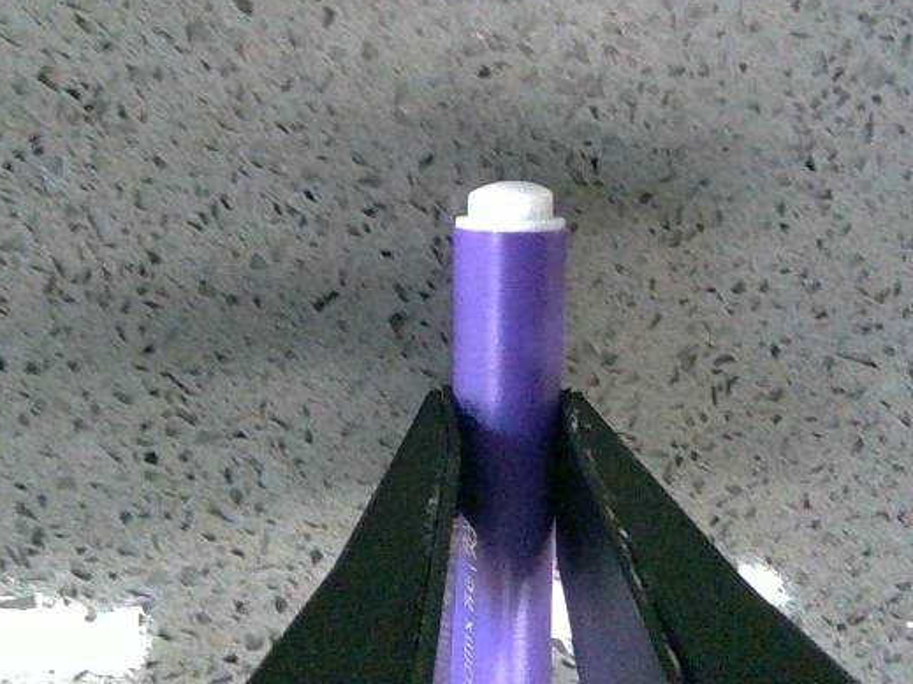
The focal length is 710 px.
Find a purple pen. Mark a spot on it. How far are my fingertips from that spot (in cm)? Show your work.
Where the fingertips would meet: pixel (496, 420), depth ~ 10.2 cm
Purple pen: pixel (511, 243), depth ~ 8.8 cm
Ahead = object depth - fingertip depth = 8.8 - 10.2 = -1.4 cm
Right of the fingertips ~ 0.1 cm
Down from the fingertips ~ -2.5 cm
Total distance = sqrt(ahead**2 + right**2 + down**2) = sqrt((-1.4)**2 + 0.1**2 + (-2.5)**2) = 2.9 cm
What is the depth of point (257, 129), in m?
0.102
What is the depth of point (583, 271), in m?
0.110
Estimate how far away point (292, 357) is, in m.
0.104
